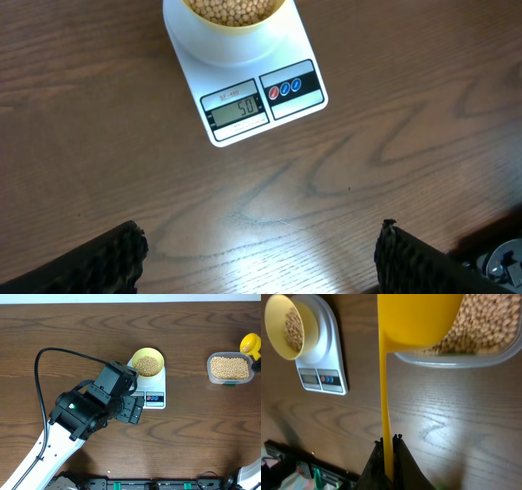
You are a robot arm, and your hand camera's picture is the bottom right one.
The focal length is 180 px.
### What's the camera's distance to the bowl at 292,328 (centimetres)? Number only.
36.5

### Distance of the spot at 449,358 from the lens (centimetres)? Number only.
22.1

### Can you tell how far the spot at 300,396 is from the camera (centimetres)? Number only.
51.2

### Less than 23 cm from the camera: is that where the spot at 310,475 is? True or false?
False

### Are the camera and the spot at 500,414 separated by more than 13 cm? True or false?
True

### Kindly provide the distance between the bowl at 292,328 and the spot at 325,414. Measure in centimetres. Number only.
23.1

